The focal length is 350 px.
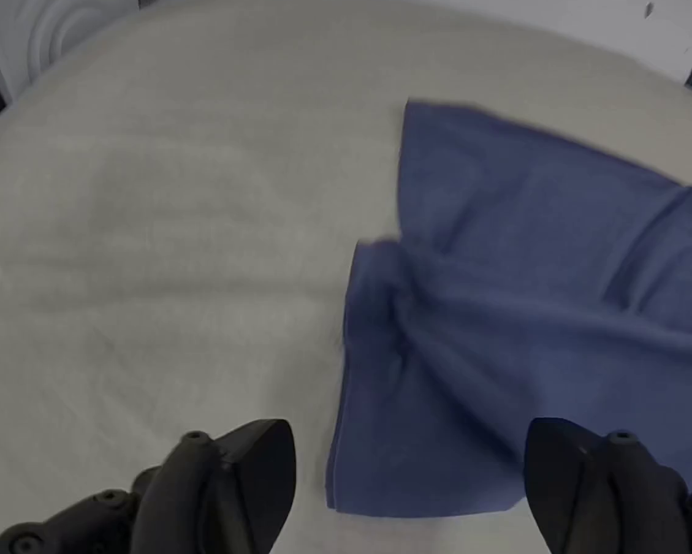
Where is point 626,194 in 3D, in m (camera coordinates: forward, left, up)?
(0.243, -0.256, 0.077)

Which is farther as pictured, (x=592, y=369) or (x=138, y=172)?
(x=138, y=172)

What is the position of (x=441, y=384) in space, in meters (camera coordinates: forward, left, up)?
(0.173, -0.049, -0.057)

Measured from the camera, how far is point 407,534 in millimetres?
136

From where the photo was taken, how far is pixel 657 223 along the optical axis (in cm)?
22.8

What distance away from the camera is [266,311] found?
203 mm

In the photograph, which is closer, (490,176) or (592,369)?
(592,369)

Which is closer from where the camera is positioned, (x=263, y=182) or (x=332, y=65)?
(x=263, y=182)

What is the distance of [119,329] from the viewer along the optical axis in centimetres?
19.8

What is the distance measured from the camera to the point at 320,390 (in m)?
0.177

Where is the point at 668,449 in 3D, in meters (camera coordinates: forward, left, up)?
(0.134, -0.195, -0.114)

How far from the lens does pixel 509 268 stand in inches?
8.27

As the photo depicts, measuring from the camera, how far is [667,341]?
16.7cm

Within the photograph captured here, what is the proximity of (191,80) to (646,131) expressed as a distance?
631 mm

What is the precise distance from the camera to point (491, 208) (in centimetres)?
23.8

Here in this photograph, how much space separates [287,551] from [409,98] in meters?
0.389

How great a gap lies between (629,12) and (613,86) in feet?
1.557

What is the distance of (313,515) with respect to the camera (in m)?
0.143

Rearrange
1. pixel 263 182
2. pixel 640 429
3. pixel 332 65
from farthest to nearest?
pixel 332 65, pixel 263 182, pixel 640 429

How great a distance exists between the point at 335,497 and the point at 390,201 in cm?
19.4

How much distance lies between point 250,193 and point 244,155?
0.050 meters

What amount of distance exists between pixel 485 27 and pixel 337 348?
2.369ft

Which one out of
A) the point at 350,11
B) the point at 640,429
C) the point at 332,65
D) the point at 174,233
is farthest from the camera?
the point at 350,11
